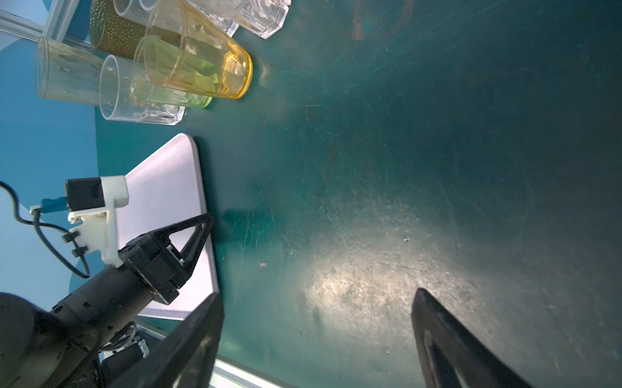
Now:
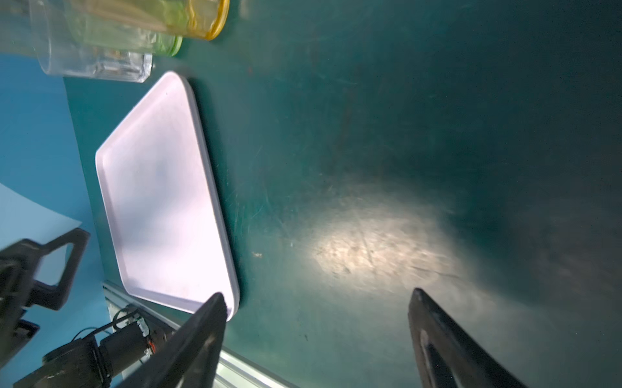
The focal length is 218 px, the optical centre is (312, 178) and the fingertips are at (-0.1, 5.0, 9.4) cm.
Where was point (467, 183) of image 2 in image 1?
[408, 200]
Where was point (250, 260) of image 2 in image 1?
[256, 269]
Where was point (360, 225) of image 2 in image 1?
[342, 234]
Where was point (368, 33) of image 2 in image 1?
[345, 104]
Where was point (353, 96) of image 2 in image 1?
[336, 143]
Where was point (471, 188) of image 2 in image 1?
[411, 204]
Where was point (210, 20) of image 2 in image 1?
[237, 86]
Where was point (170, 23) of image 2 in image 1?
[208, 90]
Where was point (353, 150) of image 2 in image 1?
[337, 179]
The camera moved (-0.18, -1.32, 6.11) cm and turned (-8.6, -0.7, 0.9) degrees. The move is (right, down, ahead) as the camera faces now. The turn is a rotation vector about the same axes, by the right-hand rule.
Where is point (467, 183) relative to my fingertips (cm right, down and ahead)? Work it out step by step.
Match in image 1: (408, 200)
Lens distortion: small
Without the rotation = (408, 200) rotated by (8.6, 0.7, -0.9) degrees = (411, 166)
Parallax in x = 411 - 467 = -56 px
Pixels from centre = 411 - 312 = 99 px
Depth = (focal length × move right - pixels from centre × move ahead) / parallax = (218 × (-0.18) - 99 × 6.11) / (-56) = (-39.24 - 604.89) / (-56) = -644.13 / (-56) = 11.5 cm
Right of the camera = (x - centre x) × depth / focal length = (467 - 312) × 11.5 / 218 = 8.2 cm
Down from the camera = (y - centre y) × depth / focal length = (183 - 178) × 11.5 / 218 = 0.3 cm
Offset = (right, down, depth) - fingertips = (8.2, 0.3, 11.5) - (-0.1, 5.0, 9.4) = (8.3, -4.7, 2.1) cm
Between the fingers? no
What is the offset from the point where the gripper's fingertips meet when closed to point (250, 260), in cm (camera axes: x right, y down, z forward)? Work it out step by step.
Match in image 1: (256, 269)
Lens distortion: small
Without the rotation = (256, 269) rotated by (8.6, 0.7, -0.9) degrees = (263, 233)
Parallax in y = 233 - 260 = -27 px
Pixels from centre = 233 - 178 = 55 px
Depth = (focal length × move down - pixels from centre × move ahead) / parallax = (218 × (-1.32) - 55 × 6.11) / (-27) = (-287.76 - 336.05) / (-27) = -623.81 / (-27) = 23.1 cm
Right of the camera ≈ -6.6 cm
Down from the camera ≈ 8.1 cm
Offset = (right, down, depth) - fingertips = (-6.6, 8.1, 23.1) - (-0.1, 5.0, 9.4) = (-6.5, 3.1, 13.7) cm
Between the fingers? no
